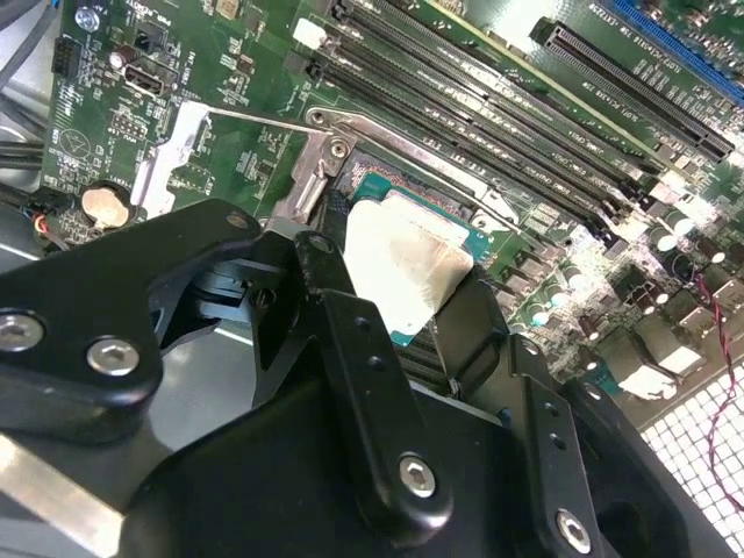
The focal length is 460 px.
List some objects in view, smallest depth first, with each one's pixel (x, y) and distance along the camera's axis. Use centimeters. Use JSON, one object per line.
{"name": "black expansion slot", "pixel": [366, 23], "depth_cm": 16.0}
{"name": "black expansion slot", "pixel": [600, 69], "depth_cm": 16.3}
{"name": "black expansion slot", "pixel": [463, 62], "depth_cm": 16.7}
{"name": "black expansion slot", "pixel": [409, 70], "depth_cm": 16.9}
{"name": "black expansion slot", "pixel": [340, 77], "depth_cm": 17.1}
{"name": "black RAM slot", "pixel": [456, 81], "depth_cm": 17.2}
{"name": "black expansion slot", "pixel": [470, 124], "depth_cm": 18.1}
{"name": "green computer motherboard", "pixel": [593, 148], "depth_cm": 18.6}
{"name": "red wire", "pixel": [719, 316], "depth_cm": 21.1}

